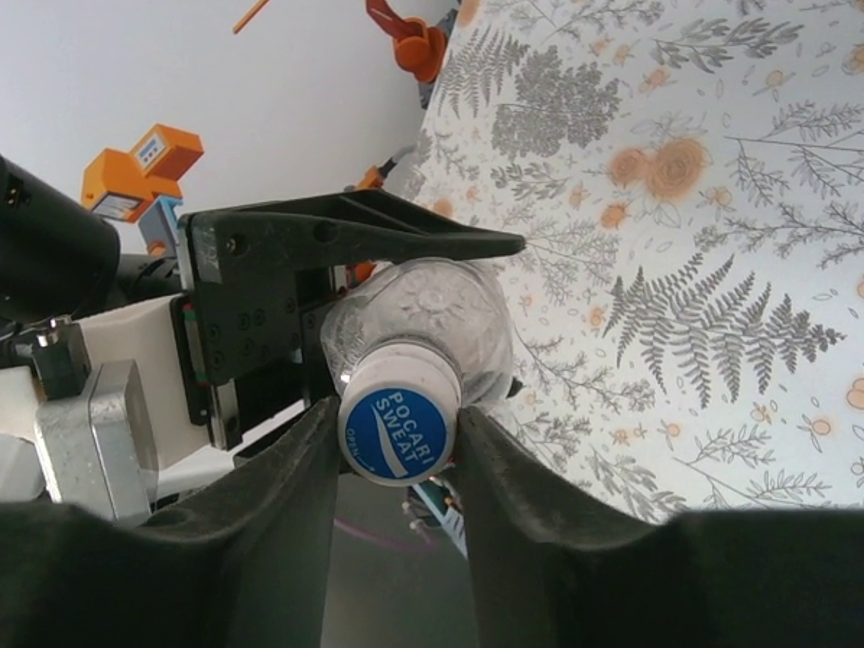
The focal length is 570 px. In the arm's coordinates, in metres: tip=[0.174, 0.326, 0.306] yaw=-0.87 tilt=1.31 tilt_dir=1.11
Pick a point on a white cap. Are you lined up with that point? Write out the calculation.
White cap: pixel (403, 396)
Spot straight below the gripper: (853, 442)
Offset right in the picture ≈ 0.014 m (measured parallel to the ground, though from here the point appears left of the landing spot)
Offset up in the picture ≈ 0.003 m
Picture right, in the arm's axes = (cos(yaw), sin(yaw)) = (cos(-0.87), sin(-0.87)) = (0.645, -0.764)
Picture up, in the arm's axes = (-sin(yaw), cos(yaw)) = (0.764, 0.645)
Move = offset right * picture right + offset up * picture up = 0.014 * (0.645, -0.764) + 0.003 * (0.764, 0.645) = (0.011, -0.009) m
New position = tip + move = (0.174, 0.326) + (0.011, -0.009) = (0.185, 0.317) m
Distance to move = sqrt(0.011^2 + (-0.009)^2) = 0.014 m
Lined up (within 0.02 m)? 0.014 < 0.02, so yes
